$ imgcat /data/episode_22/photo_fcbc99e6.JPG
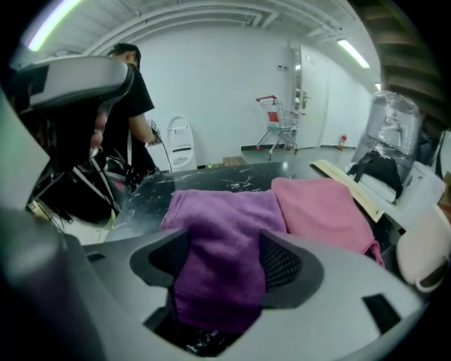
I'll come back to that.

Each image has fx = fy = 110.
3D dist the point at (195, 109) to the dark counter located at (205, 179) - 1.67 m.
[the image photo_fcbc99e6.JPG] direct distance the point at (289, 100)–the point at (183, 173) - 2.23 m.
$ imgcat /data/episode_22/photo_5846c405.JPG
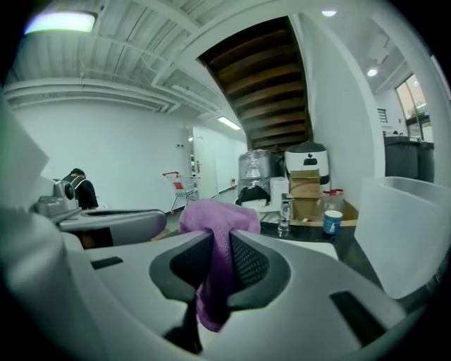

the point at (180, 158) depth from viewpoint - 2.33 m.
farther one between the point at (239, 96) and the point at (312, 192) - The point at (239, 96).
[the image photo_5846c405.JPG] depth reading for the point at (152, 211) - 0.10 m.
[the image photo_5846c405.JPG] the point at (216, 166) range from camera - 3.46 m.
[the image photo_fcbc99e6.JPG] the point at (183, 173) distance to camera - 0.23 m.
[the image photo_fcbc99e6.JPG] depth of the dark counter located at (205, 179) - 0.21 m.
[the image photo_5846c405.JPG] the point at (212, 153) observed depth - 3.23 m.
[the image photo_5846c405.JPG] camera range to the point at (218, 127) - 3.60 m.
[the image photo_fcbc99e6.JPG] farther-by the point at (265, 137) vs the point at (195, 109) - 0.36 m.
